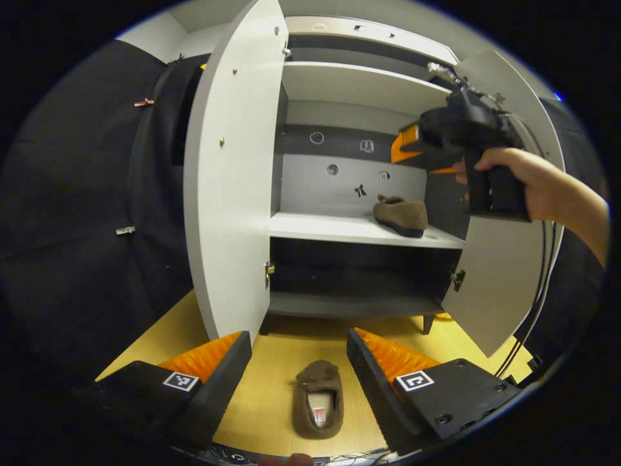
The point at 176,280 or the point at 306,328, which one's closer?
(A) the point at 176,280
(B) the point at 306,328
(B) the point at 306,328
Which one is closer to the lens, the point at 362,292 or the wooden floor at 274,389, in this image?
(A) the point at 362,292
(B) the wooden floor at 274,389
(B) the wooden floor at 274,389
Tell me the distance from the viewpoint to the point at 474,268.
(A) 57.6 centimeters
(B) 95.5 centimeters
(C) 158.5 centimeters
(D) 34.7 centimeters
(D) 34.7 centimeters
